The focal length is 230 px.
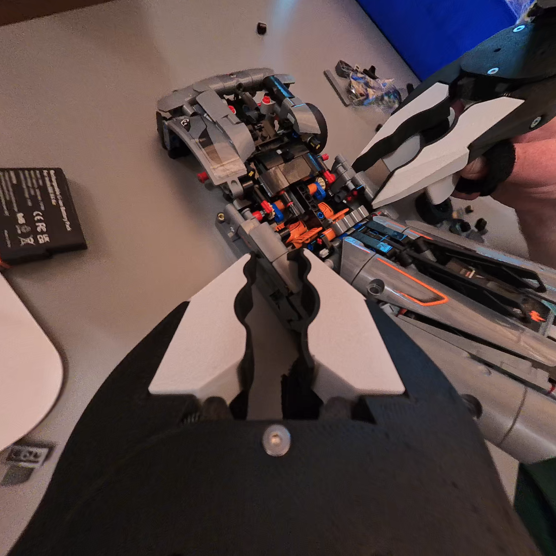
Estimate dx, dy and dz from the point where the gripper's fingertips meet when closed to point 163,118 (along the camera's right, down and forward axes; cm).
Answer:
(-7.5, -8.9, 0.1)

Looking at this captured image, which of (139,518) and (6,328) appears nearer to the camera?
(139,518)

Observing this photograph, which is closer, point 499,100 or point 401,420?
point 401,420

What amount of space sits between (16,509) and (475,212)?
50.5 cm

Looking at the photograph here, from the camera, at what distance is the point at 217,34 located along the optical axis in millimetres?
227

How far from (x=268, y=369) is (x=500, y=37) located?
0.300 m

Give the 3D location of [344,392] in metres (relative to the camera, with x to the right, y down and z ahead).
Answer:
(0.018, 0.031, 0.063)

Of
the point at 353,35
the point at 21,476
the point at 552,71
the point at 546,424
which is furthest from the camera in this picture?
the point at 353,35

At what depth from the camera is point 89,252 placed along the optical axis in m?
0.147

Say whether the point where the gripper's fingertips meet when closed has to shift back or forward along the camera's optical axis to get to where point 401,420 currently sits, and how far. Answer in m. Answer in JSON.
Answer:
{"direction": "back", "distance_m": 0.096}

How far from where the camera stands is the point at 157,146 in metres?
0.179

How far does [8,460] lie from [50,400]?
2.7 cm

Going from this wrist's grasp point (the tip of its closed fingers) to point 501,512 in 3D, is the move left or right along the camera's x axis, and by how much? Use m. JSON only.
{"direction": "right", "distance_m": 0.041}

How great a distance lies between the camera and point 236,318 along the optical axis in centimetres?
8.6

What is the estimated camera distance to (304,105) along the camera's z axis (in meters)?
0.169

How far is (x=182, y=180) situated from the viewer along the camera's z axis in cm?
18.0

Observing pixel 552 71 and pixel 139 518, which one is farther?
pixel 552 71

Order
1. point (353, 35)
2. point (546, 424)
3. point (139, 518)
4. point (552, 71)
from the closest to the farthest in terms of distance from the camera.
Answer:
point (139, 518)
point (546, 424)
point (552, 71)
point (353, 35)

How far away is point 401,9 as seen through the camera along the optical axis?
1.046ft

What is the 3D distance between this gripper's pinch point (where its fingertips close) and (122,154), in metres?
0.135

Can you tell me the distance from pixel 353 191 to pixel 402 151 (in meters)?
0.076

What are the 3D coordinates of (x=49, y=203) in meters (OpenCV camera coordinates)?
(-0.133, -0.043, 0.135)

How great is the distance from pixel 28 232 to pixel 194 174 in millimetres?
107

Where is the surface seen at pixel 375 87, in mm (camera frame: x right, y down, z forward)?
(121, -236, 289)

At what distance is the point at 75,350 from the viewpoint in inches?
5.23

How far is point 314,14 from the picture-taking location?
11.67 inches

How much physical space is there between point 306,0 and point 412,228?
358 millimetres
